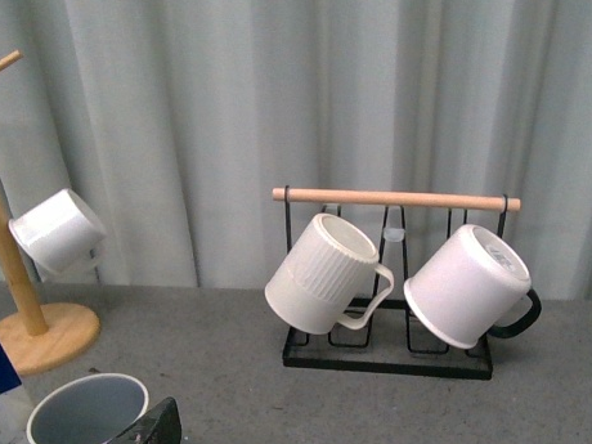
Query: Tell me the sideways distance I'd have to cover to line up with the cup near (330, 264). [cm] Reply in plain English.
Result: The side-to-side move that centers the gripper on the cup near (330, 264) is 1.6 centimeters to the left.
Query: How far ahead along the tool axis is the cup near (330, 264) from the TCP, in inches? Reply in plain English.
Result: The fingertips would draw even with the cup near (330, 264) after a forward move of 13.7 inches.
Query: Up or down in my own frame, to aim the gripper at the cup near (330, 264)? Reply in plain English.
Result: To aim directly at the cup near (330, 264), the end effector must shift, in its own frame, down.
